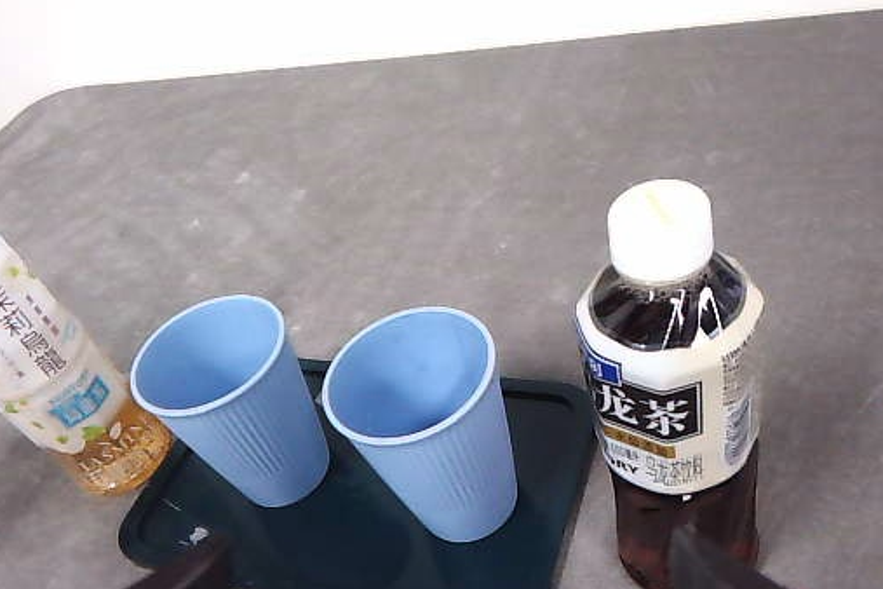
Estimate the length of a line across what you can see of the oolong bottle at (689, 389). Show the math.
Actual span ≈ 5.4 cm
Edges: (589, 389), (754, 389)
Apparent span = 754 - 589 = 165 px
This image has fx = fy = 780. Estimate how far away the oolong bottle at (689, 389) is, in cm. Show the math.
Distance from the camera = focal length · actual span / apparent span = 780 · 5.4 / 165 = 25.5 cm
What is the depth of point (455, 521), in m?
0.389
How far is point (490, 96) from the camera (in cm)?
70.5
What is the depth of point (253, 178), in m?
0.713
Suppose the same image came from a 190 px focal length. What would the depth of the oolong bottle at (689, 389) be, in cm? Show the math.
Distance from the camera = focal length · actual span / apparent span = 190 · 5.4 / 165 = 6.2 cm
